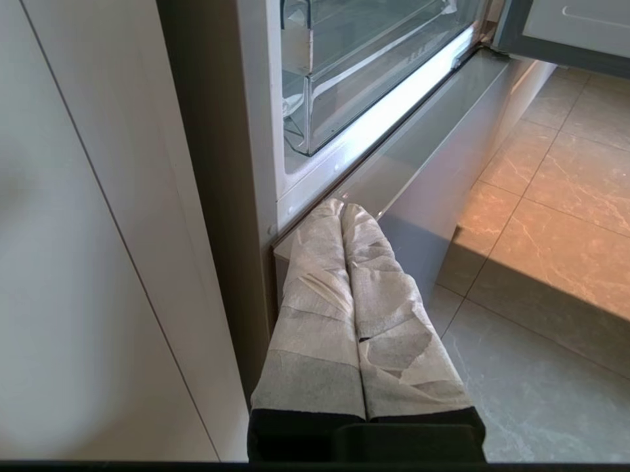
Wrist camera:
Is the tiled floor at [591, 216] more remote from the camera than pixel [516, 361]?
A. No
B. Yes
B
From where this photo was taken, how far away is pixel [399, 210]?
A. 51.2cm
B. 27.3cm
A
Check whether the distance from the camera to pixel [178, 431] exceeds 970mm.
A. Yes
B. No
B
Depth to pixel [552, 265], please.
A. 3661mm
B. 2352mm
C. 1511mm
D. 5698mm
C
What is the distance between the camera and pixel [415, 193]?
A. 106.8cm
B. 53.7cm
B
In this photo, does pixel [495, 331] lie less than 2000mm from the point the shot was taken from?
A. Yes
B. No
A
